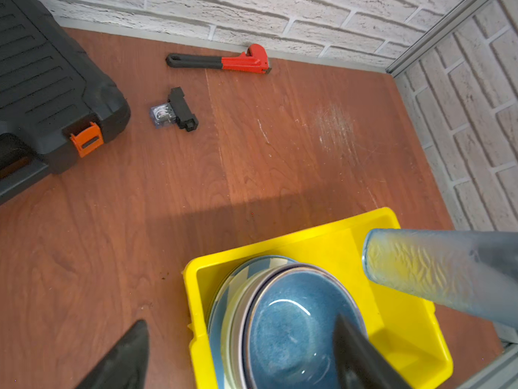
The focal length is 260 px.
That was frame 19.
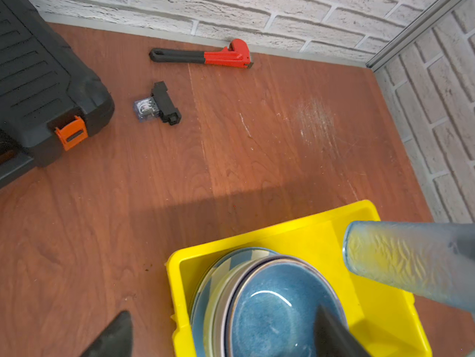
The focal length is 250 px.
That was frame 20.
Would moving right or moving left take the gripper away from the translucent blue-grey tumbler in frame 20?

left

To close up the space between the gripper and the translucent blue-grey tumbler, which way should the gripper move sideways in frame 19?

right

